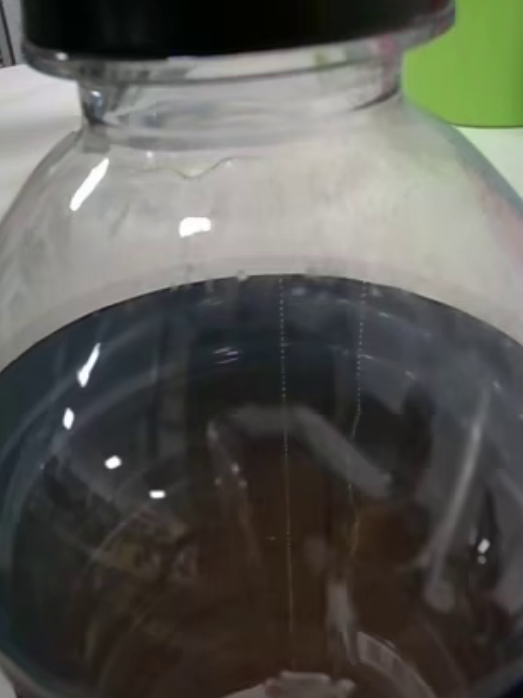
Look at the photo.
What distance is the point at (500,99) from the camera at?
Approximately 493 mm.

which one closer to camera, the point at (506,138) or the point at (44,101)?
The point at (506,138).

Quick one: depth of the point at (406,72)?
Its depth is about 527 mm.

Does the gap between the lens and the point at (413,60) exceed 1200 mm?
no

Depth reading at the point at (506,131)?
It's 503 mm away.

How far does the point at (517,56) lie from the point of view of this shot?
Approximately 473 mm.

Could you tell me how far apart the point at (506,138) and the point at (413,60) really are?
Roughly 97 mm in a straight line.

